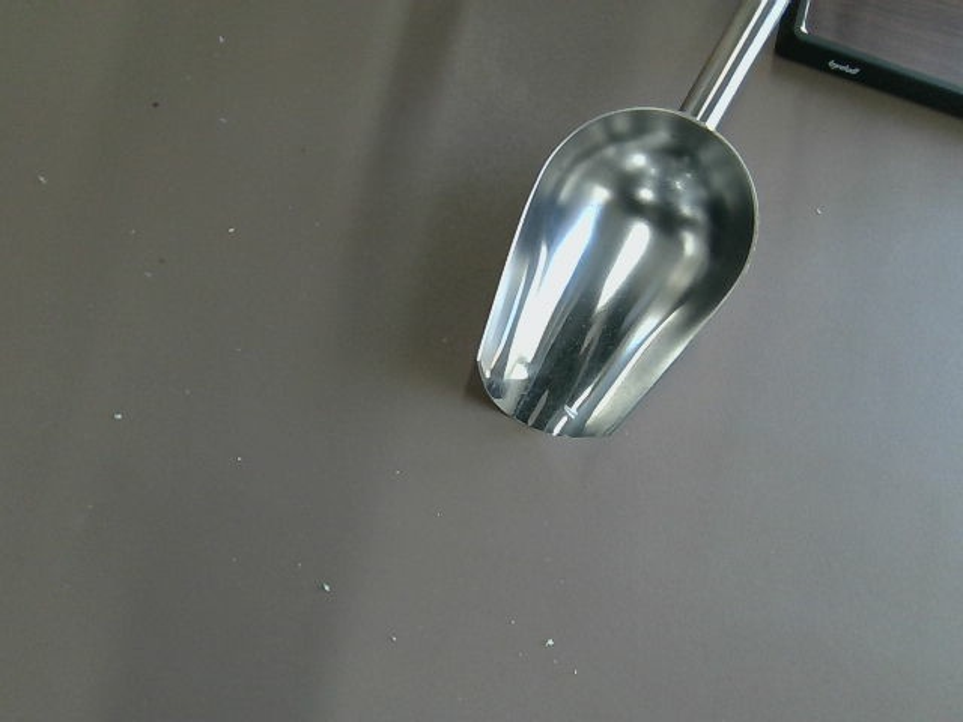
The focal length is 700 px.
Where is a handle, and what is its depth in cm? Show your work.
Location: (727, 66)
Edge pixels: (717, 45), (751, 65)
Size in pixels = √((751 - 717)² + (65 - 45)²) = 39 px
Actual size ≈ 1.7 cm
Depth = focal length × actual size / size in pixels = 700 × 1.7 / 39 = 30.5 cm
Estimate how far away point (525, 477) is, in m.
0.322
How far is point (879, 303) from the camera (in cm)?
34.9
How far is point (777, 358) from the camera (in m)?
0.340
